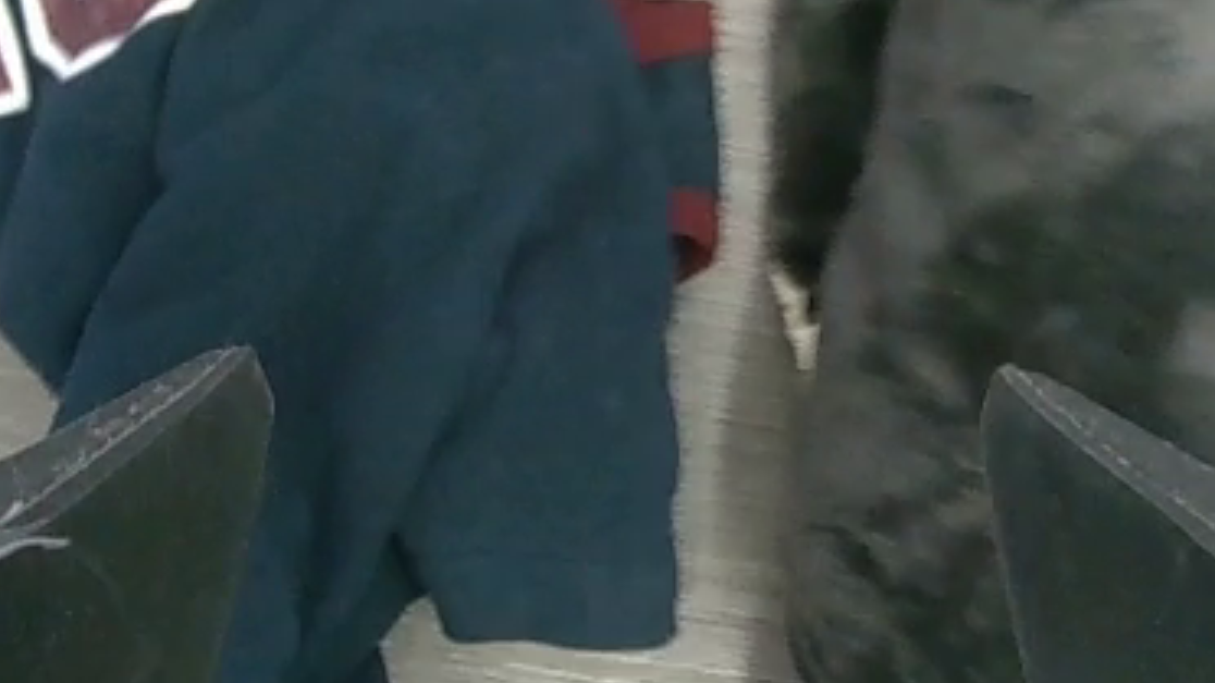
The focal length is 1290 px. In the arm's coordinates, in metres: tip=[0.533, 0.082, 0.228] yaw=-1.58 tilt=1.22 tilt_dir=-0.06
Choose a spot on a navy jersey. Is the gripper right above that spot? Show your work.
Navy jersey: at (315, 102)
Where the gripper would land: (535, 542)
Offset right in the picture ≈ -0.059 m
Offset up in the picture ≈ 0.102 m
Picture right, in the arm's axes = (cos(yaw), sin(yaw)) = (cos(-1.58), sin(-1.58)) = (-0.009, -1.000)
Picture up, in the arm's axes = (-sin(yaw), cos(yaw)) = (1.000, -0.009)
Move = offset right × picture right + offset up × picture up = -0.059 × (-0.009, -1.000) + 0.102 × (1.000, -0.009) = (0.103, 0.058) m
Target = tip + move = (0.533, 0.082) + (0.103, 0.058) = (0.636, 0.140) m
Length of the move = √(0.103² + 0.058²) = 0.118 m
Lined up (within 0.02 m)? 0.118 ≥ 0.02, so no
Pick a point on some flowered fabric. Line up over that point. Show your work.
Flowered fabric: at (1197, 168)
Where the gripper would land: (535, 542)
Offset right in the picture ≈ 0.136 m
Offset up in the picture ≈ 0.073 m
Picture right, in the arm's axes = (cos(yaw), sin(yaw)) = (cos(-1.58), sin(-1.58)) = (-0.009, -1.000)
Picture up, in the arm's axes = (-sin(yaw), cos(yaw)) = (1.000, -0.009)
Move = offset right × picture right + offset up × picture up = 0.136 × (-0.009, -1.000) + 0.073 × (1.000, -0.009) = (0.072, -0.137) m
Target = tip + move = (0.533, 0.082) + (0.072, -0.137) = (0.605, -0.055) m
Length of the move = √(0.072² + (-0.137)²) = 0.155 m
Lined up already (within 0.02 m)? 0.155 ≥ 0.02, so no
